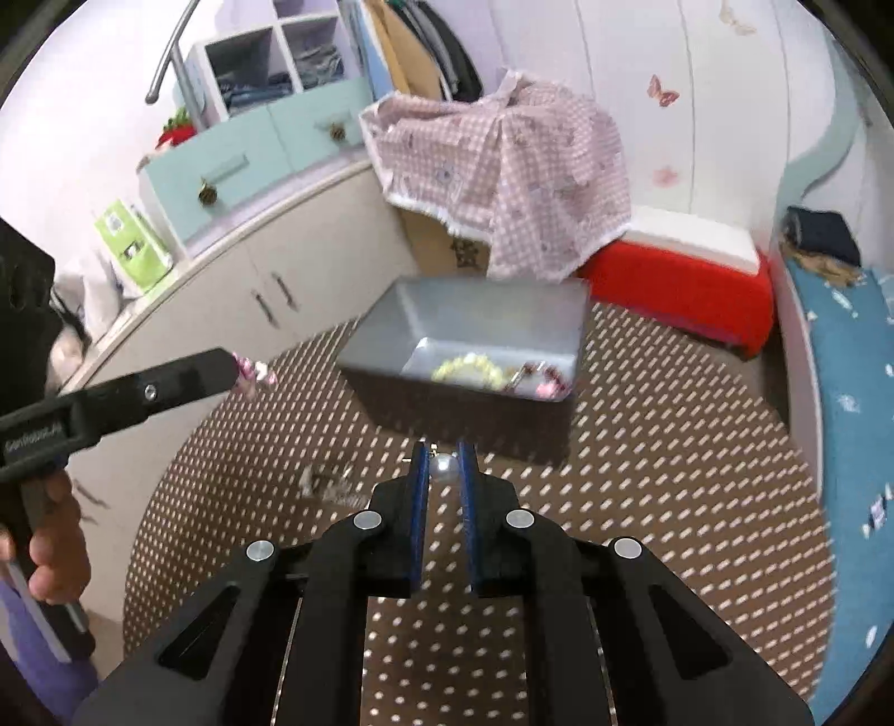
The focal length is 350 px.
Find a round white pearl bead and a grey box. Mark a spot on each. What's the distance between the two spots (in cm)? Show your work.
Round white pearl bead: pixel (446, 468), depth ≈ 12.4 cm
Grey box: pixel (447, 402), depth ≈ 18.5 cm
Gap across the image ≈ 1.9 cm
Depth gap = 18.5 - 12.4 = 6.1 cm
Distance = √(gap across the image² + depth gap²) = √(1.9² + 6.1²) = 6.4 cm
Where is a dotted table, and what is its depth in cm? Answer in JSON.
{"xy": [671, 475], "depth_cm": 16.6}
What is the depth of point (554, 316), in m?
0.226
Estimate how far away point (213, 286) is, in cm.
66.6
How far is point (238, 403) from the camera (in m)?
0.317
